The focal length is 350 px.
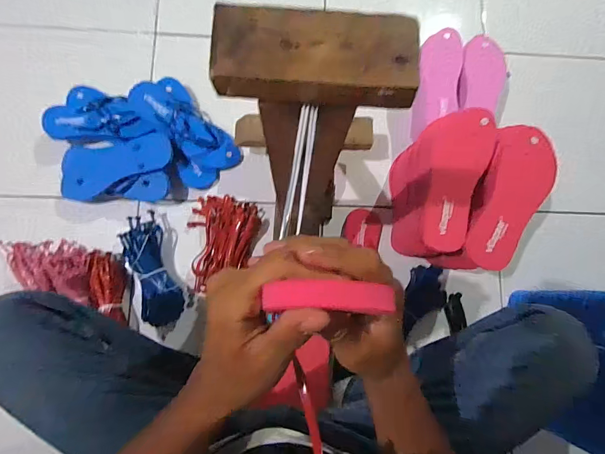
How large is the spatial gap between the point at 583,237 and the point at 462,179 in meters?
0.535

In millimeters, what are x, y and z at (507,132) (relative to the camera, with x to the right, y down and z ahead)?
(338, -157, 573)

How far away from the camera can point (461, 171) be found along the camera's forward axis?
55.7cm

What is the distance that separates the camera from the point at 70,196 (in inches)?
27.82

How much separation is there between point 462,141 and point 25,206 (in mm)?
896

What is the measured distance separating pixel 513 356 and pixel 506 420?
7.6 centimetres

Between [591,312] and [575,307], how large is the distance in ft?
0.071

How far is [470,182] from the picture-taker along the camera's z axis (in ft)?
1.821

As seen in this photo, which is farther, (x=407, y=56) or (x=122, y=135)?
(x=122, y=135)

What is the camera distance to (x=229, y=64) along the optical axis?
0.695 ft

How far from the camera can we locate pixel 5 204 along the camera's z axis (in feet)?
2.417

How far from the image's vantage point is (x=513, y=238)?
1.769 feet

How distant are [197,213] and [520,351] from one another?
0.612 meters

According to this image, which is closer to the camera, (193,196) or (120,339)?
(120,339)

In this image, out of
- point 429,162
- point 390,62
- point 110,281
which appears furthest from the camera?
point 110,281

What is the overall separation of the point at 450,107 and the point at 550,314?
1.492ft

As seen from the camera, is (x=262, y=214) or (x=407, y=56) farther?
(x=262, y=214)

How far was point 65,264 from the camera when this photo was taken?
63.4 cm

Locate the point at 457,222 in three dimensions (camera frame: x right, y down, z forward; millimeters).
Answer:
(243, -8, 545)

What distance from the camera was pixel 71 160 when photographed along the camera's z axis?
2.353ft

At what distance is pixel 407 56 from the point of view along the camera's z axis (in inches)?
8.66

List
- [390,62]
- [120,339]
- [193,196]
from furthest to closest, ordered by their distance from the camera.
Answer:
1. [193,196]
2. [120,339]
3. [390,62]

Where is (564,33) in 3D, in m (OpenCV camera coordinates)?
(0.712, -0.526, 0.942)
